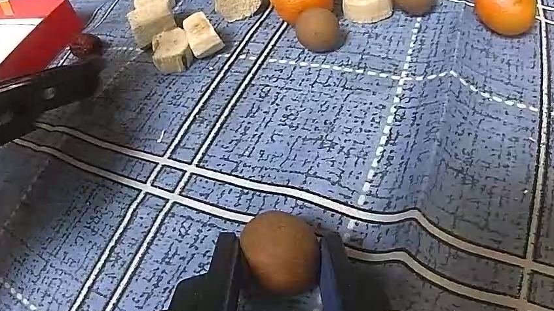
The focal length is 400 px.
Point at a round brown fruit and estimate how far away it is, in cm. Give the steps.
Position in the image: (280, 245)
Edges: (279, 212), (279, 294)
Apparent size = 294 - 212 = 82 px
True size ≈ 2.3 cm
Depth = focal length * true size / apparent size = 400 * 2.3 / 82 = 11.2 cm
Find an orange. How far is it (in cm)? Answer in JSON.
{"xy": [505, 3], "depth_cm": 15.8}
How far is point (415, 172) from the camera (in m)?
0.139
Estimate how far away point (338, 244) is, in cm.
10.7
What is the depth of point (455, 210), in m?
0.126
